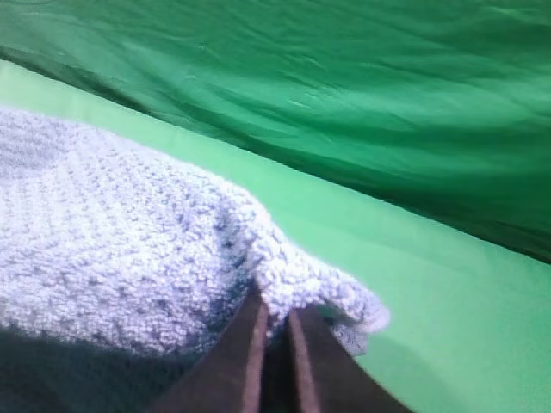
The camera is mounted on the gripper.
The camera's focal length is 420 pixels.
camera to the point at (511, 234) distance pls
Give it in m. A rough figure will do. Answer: 0.43 m
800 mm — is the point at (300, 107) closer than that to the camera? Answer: yep
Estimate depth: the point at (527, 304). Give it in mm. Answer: 396 mm
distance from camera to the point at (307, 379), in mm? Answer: 74 mm
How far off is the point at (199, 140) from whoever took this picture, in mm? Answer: 470 mm
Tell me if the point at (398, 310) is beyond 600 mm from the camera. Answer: nope
